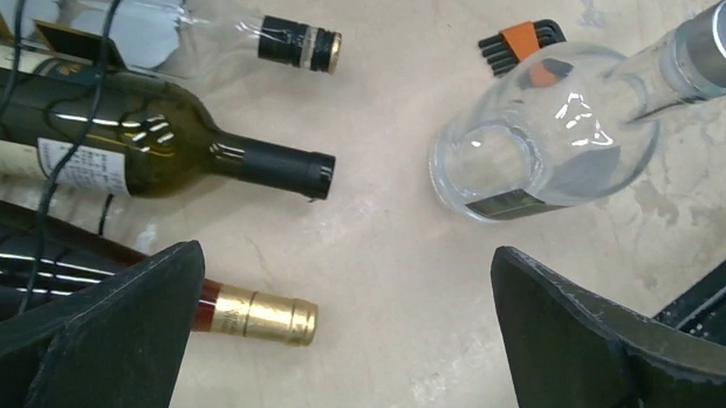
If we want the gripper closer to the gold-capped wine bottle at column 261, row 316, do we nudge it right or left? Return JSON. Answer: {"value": "left"}
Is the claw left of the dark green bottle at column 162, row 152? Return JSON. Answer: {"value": false}
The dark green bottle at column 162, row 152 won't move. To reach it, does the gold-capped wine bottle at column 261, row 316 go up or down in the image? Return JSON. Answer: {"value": "up"}
